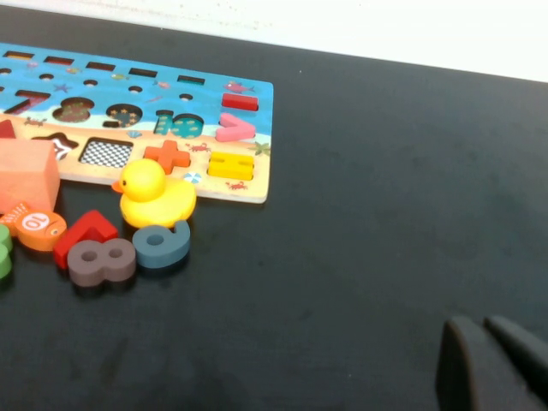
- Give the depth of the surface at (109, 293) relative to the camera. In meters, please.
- Roughly 0.260 meters.
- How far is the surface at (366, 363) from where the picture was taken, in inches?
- Roughly 10.0 inches.
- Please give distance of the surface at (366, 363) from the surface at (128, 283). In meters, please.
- Roughly 0.125 meters.
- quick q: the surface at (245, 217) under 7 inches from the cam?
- No.
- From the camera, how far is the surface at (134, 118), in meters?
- Roughly 0.363 meters.
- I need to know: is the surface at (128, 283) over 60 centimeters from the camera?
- No.
